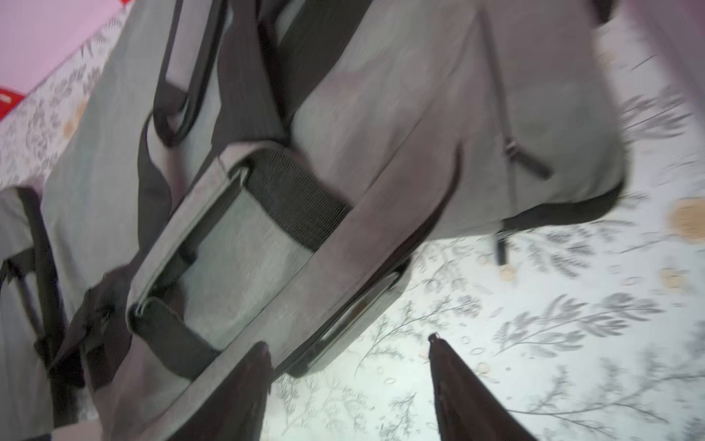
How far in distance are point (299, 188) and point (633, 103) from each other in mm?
253

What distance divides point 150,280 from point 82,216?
0.655 ft

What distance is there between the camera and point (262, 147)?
0.457 ft

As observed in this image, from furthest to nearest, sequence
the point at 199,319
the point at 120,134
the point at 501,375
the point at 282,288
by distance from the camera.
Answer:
the point at 120,134 → the point at 501,375 → the point at 199,319 → the point at 282,288

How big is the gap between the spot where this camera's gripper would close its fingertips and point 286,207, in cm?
8.2

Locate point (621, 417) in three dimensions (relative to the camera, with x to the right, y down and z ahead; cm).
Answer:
(19.2, 13.0, 17.4)

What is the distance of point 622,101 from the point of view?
18.5 cm

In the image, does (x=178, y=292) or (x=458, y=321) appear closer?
(x=178, y=292)

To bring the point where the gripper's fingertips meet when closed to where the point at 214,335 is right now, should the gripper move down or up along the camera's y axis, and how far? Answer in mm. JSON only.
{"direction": "down", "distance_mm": 23}

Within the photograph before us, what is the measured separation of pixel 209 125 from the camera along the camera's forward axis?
0.193 metres

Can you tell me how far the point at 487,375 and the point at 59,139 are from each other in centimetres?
66.6

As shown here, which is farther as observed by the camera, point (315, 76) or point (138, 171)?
point (138, 171)

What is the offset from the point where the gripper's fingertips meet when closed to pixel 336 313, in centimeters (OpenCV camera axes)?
(-0.7, -0.2, 4.2)

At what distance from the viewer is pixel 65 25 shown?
0.419 m

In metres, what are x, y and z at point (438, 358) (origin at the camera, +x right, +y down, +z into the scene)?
(0.032, 0.046, 0.087)

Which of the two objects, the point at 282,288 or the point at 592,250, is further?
the point at 592,250

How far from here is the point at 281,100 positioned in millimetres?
154

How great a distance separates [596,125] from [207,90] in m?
0.263

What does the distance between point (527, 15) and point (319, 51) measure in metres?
0.125

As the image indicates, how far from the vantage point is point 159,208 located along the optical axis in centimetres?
20.0

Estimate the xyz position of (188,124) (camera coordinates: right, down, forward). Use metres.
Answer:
(-0.125, -0.069, 0.193)

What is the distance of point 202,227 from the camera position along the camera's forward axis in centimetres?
15.8

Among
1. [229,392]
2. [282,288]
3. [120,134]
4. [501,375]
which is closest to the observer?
[229,392]

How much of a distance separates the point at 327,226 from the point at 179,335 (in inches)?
5.29

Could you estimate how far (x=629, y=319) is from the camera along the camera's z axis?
6.93 inches

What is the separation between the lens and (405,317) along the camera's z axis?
22.2 cm

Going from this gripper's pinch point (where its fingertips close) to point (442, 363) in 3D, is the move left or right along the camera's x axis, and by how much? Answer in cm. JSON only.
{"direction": "right", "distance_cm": 3.1}
